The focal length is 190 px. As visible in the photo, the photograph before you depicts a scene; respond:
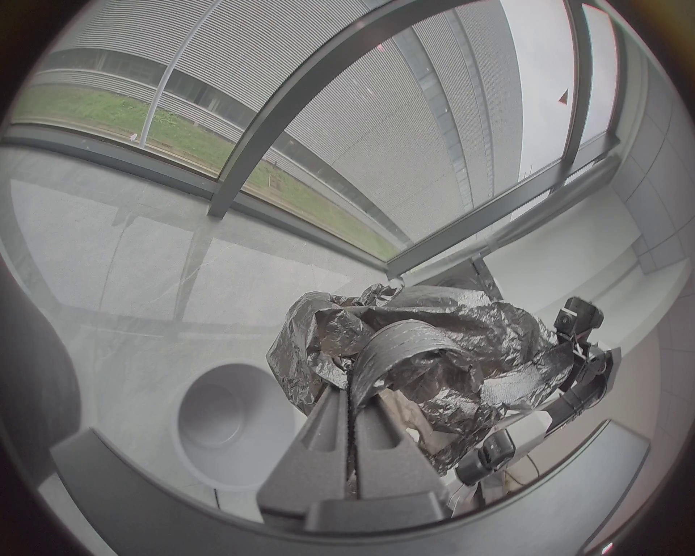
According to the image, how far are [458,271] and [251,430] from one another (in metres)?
1.696

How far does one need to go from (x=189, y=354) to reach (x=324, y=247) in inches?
33.20

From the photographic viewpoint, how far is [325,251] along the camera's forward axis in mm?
1063

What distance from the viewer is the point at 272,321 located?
60.9 cm

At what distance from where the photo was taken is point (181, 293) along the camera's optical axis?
16.36 inches

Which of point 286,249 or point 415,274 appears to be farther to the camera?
point 415,274

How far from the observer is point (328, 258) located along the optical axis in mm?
1054

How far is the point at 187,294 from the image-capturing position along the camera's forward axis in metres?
0.430

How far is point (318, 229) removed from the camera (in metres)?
1.042

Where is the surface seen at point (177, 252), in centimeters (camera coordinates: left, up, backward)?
(50.8, 7.9, -44.6)

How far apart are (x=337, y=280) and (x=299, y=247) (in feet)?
0.904

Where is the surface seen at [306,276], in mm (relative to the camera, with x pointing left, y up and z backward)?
(182, 8, -847)

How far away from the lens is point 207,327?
17.21 inches

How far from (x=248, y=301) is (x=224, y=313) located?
3.61 inches

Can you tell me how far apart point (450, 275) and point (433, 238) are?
0.363 meters

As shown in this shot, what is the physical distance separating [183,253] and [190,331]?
0.788 feet

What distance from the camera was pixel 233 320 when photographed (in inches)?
20.03

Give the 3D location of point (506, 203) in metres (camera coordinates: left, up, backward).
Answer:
(-1.221, 0.572, -1.105)

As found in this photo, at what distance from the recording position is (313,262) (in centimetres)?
92.6
